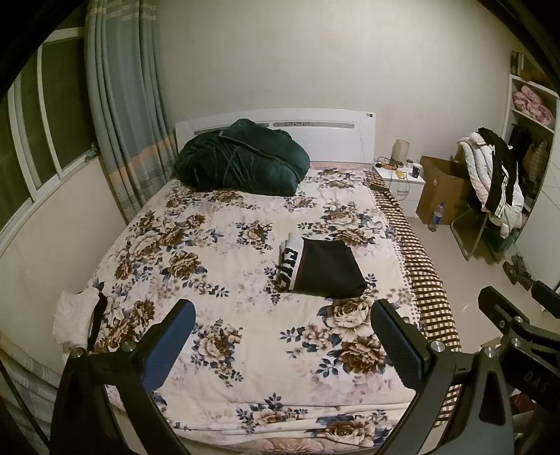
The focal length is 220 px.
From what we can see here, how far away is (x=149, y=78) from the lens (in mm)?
1102

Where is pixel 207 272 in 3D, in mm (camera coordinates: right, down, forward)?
(-308, 139, 849)

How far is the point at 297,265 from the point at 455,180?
1654 millimetres

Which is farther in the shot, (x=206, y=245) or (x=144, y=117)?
(x=144, y=117)

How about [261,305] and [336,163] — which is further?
[336,163]

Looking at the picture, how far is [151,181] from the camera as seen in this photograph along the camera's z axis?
148.3 centimetres

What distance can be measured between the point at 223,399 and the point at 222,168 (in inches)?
46.64

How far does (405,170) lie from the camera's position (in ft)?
5.199

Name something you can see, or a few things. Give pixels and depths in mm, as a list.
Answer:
- white headboard [326, 131]: 1511 mm
- floral bedspread [228, 266]: 874 mm
- white lettered waistband [290, 264]: 760 mm

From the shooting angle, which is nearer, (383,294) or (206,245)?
(383,294)

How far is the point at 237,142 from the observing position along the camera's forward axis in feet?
4.127

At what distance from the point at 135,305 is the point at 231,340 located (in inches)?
18.08

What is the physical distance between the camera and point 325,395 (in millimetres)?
490

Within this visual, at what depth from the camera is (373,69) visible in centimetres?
118.1

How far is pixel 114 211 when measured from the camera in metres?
1.192

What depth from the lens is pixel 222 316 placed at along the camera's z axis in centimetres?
70.1

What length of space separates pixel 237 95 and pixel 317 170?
2.948 ft

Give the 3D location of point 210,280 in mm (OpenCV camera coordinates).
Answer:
(-287, 164, 819)
